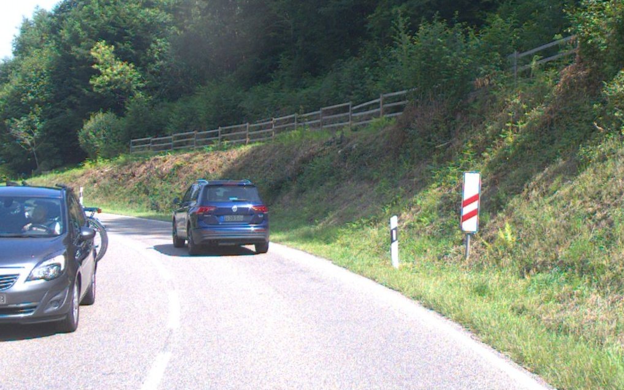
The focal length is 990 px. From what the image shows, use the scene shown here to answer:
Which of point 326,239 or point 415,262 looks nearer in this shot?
point 415,262

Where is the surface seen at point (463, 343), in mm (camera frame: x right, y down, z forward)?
(1525, 1426, 9915)

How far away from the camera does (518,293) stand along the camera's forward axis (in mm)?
12052

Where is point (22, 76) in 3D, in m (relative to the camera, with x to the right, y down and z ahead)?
(-22.05, -8.59, 77.18)

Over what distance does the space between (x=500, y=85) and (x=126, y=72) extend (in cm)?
4742

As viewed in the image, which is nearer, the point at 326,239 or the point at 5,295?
the point at 5,295

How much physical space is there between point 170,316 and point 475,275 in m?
4.59

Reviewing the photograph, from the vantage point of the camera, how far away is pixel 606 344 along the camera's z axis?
837 centimetres

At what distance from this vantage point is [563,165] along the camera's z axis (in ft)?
54.4

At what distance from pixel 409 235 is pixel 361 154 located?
33.6 feet

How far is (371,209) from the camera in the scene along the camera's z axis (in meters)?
26.6

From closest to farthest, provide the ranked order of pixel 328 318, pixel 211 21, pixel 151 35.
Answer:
1. pixel 328 318
2. pixel 211 21
3. pixel 151 35

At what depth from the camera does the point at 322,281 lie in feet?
54.8

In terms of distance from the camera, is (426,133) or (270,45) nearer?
(426,133)

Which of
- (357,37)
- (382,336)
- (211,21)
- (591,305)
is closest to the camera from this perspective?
(591,305)

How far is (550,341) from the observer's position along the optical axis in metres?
9.05

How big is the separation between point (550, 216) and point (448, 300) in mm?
2495

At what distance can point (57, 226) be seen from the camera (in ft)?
43.1

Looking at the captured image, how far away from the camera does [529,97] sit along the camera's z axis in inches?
898

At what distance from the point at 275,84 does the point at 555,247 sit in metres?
41.8

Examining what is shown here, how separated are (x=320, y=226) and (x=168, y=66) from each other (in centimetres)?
4357

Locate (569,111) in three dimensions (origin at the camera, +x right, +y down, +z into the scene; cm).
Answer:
(492, -153, 1864)

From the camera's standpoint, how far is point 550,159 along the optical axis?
58.4 ft
